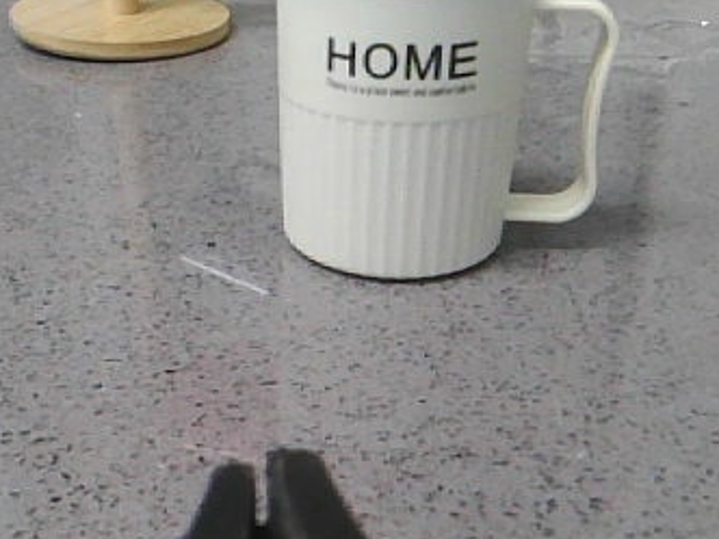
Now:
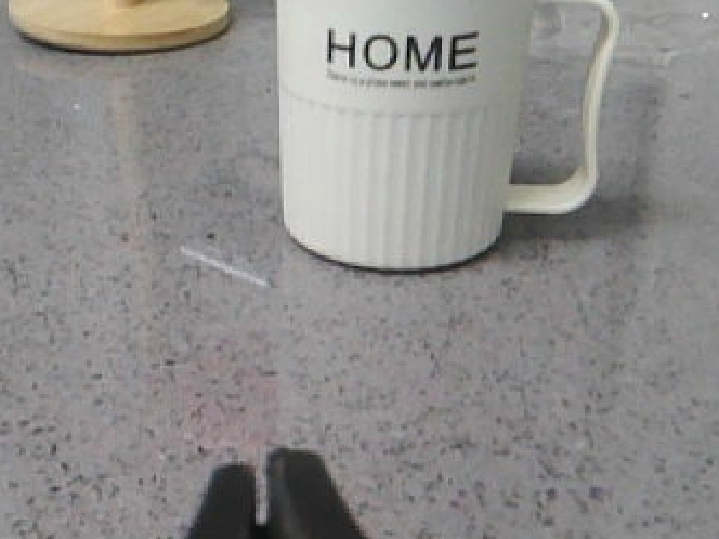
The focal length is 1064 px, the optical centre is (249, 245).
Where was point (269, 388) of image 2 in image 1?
[270, 397]
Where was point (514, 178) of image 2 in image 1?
[514, 187]
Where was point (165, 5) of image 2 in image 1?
[166, 13]
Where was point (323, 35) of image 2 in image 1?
[324, 44]
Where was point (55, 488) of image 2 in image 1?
[56, 498]
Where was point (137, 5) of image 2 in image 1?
[138, 13]
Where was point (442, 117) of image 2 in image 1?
[442, 126]
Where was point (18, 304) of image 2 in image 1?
[19, 313]
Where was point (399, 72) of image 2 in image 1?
[399, 81]
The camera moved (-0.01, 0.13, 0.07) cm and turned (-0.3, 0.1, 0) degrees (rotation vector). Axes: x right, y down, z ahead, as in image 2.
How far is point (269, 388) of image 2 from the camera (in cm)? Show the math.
In image 1: (270, 397)
Lens distortion: small
With the camera's turn undone = (270, 397) rotated by (0.3, -0.1, 0) degrees = (268, 391)
Disparity in y = 391 − 388 = 3 px, too small to triangulate
Estimated depth ≈ 28.4 cm
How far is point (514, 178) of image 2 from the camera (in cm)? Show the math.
In image 1: (514, 187)
Lens distortion: small
With the camera's turn undone = (514, 187) rotated by (0.3, -0.1, 0) degrees = (512, 181)
Disparity in y = 181 − 178 = 3 px, too small to triangulate
Estimated depth ≈ 41.7 cm
